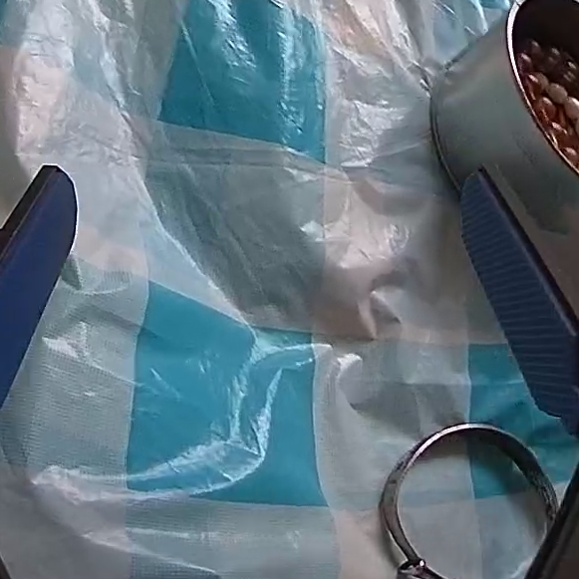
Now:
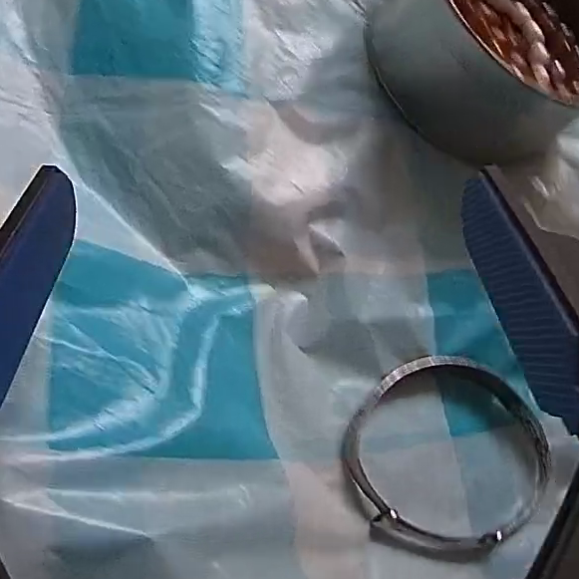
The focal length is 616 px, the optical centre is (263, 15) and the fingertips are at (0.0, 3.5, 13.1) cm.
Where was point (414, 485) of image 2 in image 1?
[440, 538]
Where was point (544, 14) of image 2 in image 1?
out of view
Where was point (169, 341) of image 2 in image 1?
[238, 390]
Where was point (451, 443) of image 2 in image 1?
[474, 503]
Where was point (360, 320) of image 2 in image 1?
[407, 383]
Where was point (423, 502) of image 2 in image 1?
[446, 554]
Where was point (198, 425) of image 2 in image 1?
[261, 471]
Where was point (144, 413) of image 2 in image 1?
[215, 457]
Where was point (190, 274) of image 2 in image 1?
[258, 327]
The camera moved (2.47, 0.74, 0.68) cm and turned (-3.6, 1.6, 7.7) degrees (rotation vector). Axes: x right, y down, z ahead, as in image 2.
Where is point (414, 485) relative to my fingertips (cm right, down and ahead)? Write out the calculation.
Same point in image 1: (440, 538)
Lens distortion: too large to triangulate
Depth by eye ≈ 12.4 cm
Right of the camera ≈ 4.0 cm
Down from the camera ≈ 12.5 cm
From the fingertips = (right, down, depth) − fingertips = (4.0, 12.5, 12.4) − (0.0, 3.5, 13.1) = (4.0, 9.0, -0.7) cm
If I closed now, would that point be between the fingertips? no
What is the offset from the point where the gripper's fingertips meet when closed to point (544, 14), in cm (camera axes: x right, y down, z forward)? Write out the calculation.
Same point in image 1: out of view, so can't triangulate
Depth by eye ≈ 23.8 cm
Right of the camera ≈ 11.7 cm
Down from the camera ≈ 0.0 cm
From the fingertips = (right, down, depth) − fingertips = (11.7, 0.0, 23.8) − (0.0, 3.5, 13.1) = (11.7, -3.5, 10.7) cm
If I closed now, would that point be between the fingertips? no
